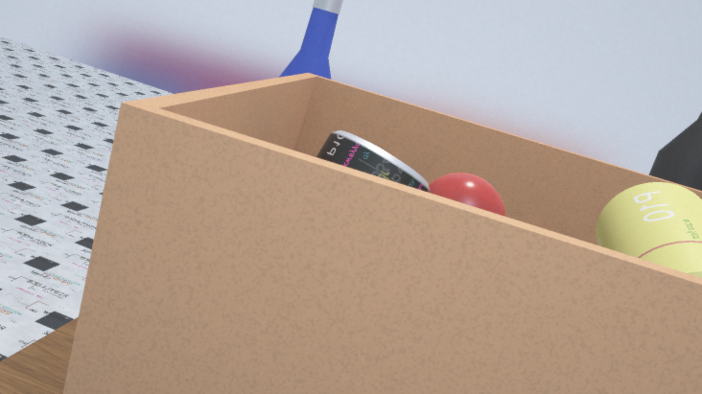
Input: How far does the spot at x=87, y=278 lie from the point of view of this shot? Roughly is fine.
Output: The camera is 291 millimetres from the spot at x=87, y=278.
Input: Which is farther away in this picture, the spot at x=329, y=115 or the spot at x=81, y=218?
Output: The spot at x=81, y=218.
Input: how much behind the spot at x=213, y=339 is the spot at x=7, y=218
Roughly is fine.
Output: Looks like 1985 millimetres.
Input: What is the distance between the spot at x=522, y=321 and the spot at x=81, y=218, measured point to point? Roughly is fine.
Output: roughly 2456 millimetres
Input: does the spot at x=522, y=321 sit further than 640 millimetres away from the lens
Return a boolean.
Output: False
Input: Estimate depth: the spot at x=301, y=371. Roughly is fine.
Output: Depth: 286 millimetres.
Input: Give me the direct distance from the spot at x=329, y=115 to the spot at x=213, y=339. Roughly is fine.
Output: Straight line: 394 millimetres.
